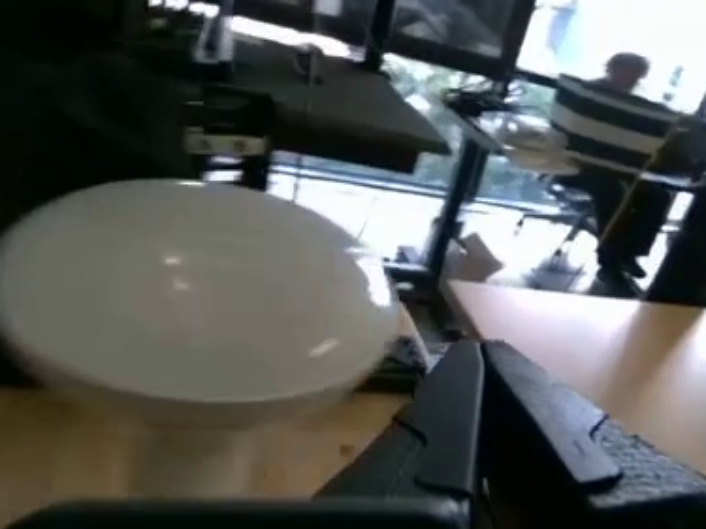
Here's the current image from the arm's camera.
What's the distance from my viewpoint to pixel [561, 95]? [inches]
79.5 in

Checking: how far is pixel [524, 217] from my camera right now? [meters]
3.332 m

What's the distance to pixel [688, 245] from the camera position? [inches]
44.8 in

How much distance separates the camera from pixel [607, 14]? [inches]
127.5 in

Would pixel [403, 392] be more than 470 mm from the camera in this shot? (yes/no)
yes

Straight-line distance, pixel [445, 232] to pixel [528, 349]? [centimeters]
169.7 cm

